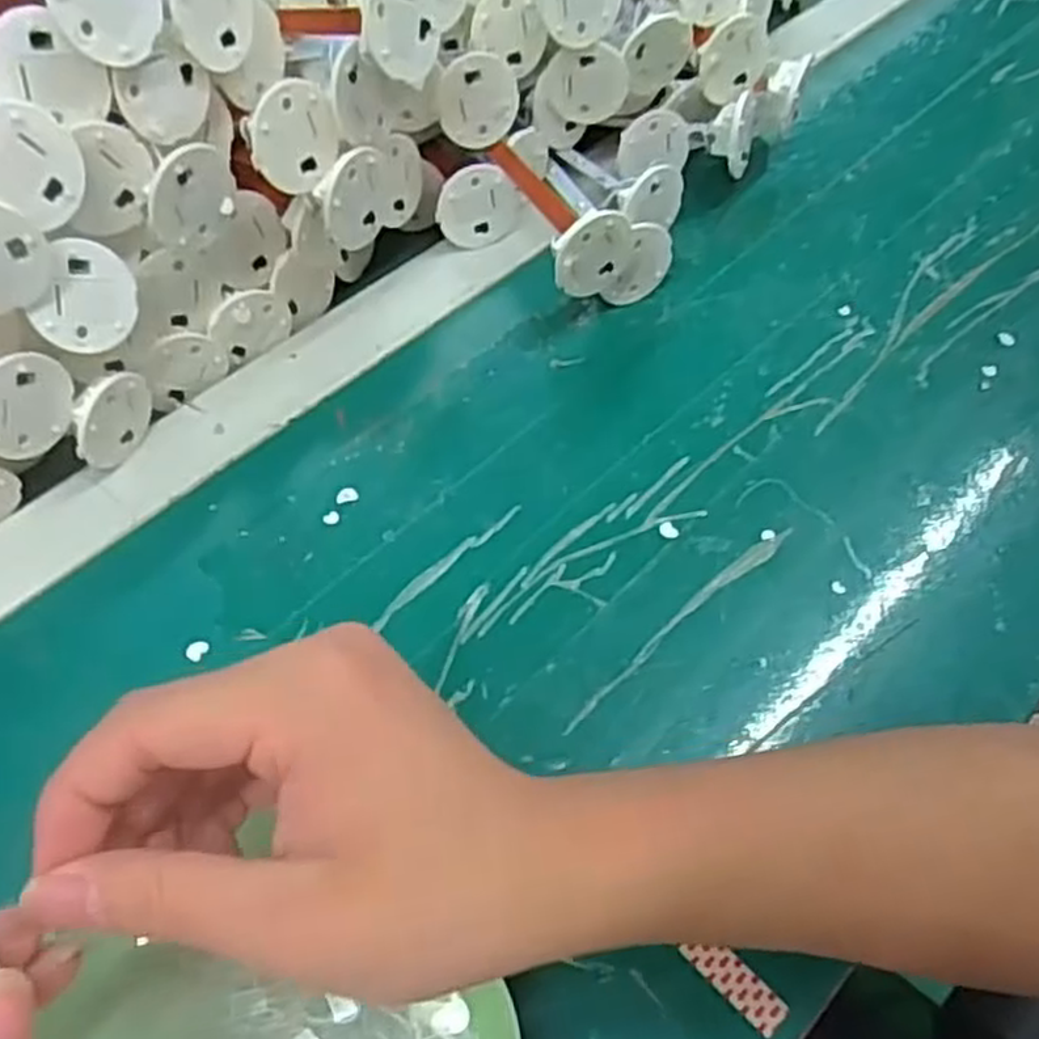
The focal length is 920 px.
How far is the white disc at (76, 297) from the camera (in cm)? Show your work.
Endpoints: (80, 237), (80, 356)
Physical span ≈ 4.3 cm
Span in the image = 356 - 237 = 119 px
Depth = focal length × physical span / span in the image = 920 × 4.3 / 119 = 33.2 cm
